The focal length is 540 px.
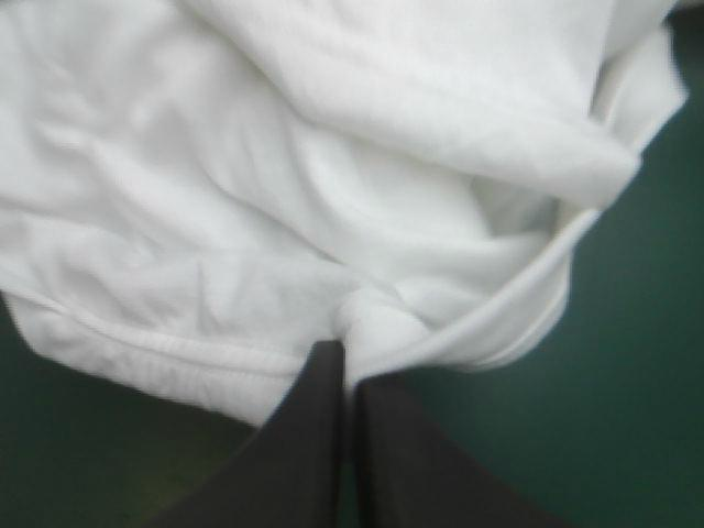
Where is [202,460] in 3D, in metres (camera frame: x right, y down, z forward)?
(-0.054, 0.084, 0.206)

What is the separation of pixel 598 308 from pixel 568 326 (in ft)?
0.045

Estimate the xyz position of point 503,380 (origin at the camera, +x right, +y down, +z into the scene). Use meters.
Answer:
(0.060, 0.055, 0.210)

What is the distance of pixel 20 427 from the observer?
0.211 meters

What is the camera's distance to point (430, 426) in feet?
0.274

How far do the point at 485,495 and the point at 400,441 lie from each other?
0.052ft

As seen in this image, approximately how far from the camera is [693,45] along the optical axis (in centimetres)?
22.0

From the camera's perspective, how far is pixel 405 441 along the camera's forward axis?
0.256 ft

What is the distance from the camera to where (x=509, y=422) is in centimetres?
20.9

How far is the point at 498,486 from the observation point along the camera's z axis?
0.066m

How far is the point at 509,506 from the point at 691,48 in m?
0.224

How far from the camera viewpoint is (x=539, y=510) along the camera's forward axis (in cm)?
6.0

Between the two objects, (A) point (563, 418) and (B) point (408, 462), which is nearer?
(B) point (408, 462)

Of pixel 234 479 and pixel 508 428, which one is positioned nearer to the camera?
pixel 234 479

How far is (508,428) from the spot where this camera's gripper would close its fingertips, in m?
0.115

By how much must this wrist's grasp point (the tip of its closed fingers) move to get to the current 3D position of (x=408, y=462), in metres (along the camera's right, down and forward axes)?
(0.007, -0.002, -0.047)

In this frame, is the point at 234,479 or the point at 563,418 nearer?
the point at 234,479

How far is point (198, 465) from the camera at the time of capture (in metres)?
0.206

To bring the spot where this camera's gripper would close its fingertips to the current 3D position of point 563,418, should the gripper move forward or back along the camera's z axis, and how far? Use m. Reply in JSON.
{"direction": "forward", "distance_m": 0.088}

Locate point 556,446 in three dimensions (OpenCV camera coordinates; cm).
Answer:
(7.9, 7.9, 20.7)

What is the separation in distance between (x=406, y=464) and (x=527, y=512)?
1.6 centimetres

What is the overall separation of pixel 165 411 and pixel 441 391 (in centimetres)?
10.5

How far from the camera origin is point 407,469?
71 mm
